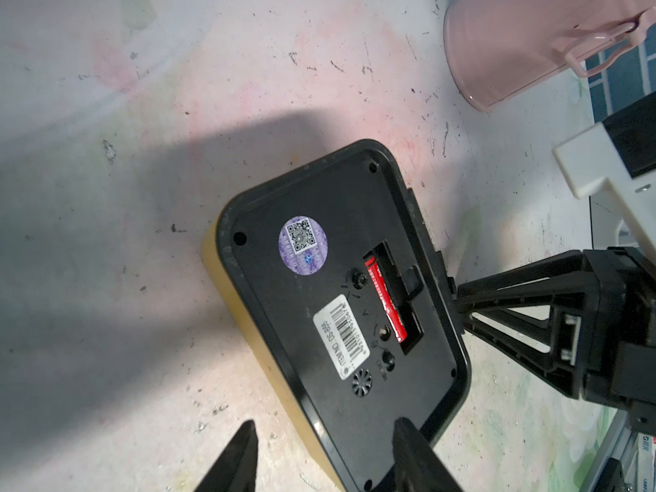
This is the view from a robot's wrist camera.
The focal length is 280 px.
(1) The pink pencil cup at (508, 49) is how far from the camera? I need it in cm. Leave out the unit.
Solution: 21.2
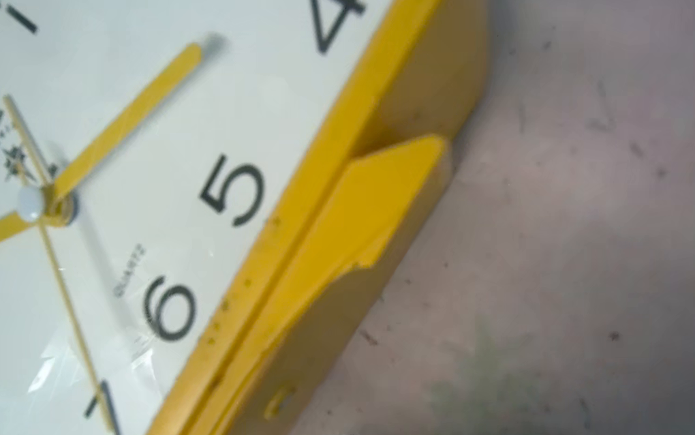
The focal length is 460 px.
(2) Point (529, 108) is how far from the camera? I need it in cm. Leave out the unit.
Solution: 8.8
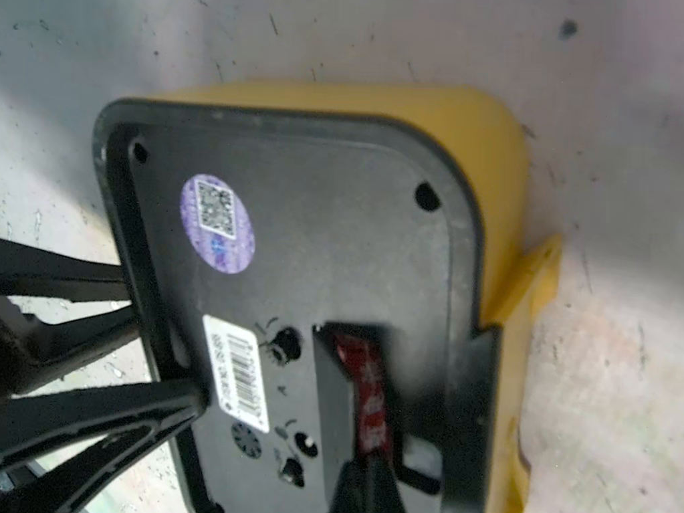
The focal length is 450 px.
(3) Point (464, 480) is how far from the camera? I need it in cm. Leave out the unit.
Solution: 8.8
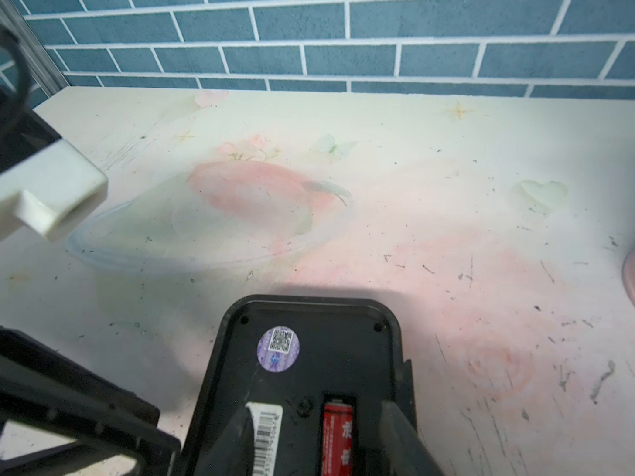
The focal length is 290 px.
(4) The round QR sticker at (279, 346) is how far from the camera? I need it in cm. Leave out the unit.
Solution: 15.6
